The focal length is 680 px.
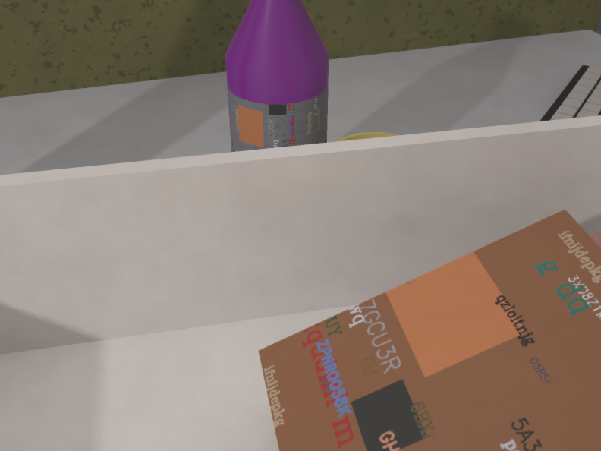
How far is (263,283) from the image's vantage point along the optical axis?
0.426m

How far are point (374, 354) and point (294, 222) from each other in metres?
0.113

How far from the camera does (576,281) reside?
30.1 cm

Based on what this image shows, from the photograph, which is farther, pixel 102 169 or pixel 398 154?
pixel 398 154

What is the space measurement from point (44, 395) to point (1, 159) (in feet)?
0.986

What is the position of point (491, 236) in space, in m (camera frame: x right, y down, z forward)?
(0.123, 0.007, 0.441)

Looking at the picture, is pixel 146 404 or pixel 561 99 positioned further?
pixel 561 99

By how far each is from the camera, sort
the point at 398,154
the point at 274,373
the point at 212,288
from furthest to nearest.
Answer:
the point at 212,288, the point at 398,154, the point at 274,373

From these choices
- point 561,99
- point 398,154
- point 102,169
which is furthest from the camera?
point 561,99

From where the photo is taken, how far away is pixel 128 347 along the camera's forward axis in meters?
0.421

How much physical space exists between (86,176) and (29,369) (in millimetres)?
130

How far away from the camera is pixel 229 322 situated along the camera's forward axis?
439 mm

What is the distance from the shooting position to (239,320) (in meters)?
0.439

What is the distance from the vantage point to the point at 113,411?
38.1 cm

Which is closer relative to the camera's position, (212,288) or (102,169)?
(102,169)

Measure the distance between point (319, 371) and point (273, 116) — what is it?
0.184 metres

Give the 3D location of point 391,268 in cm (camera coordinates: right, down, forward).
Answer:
(5.8, 2.8, 44.0)

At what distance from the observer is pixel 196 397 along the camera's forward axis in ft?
1.276

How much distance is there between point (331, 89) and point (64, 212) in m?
0.424

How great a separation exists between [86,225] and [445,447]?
22.3cm

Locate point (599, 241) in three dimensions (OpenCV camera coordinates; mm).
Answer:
(170, 9, 388)

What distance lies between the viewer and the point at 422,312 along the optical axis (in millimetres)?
323

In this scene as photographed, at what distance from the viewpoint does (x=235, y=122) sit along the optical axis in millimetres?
458
